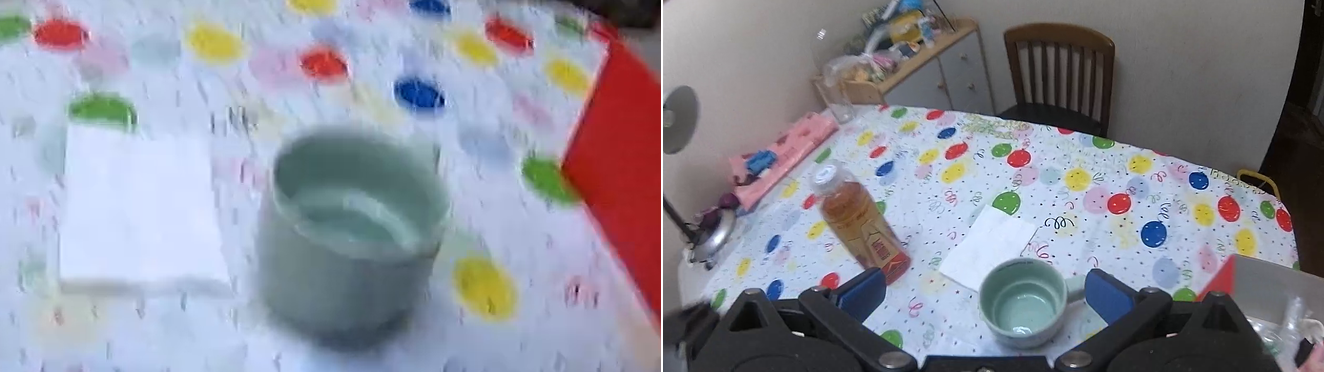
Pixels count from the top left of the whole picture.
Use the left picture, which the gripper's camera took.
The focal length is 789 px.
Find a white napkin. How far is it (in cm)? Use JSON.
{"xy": [143, 213], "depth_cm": 41.2}
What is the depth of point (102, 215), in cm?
40.7
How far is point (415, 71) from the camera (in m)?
0.551
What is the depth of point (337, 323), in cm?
34.7
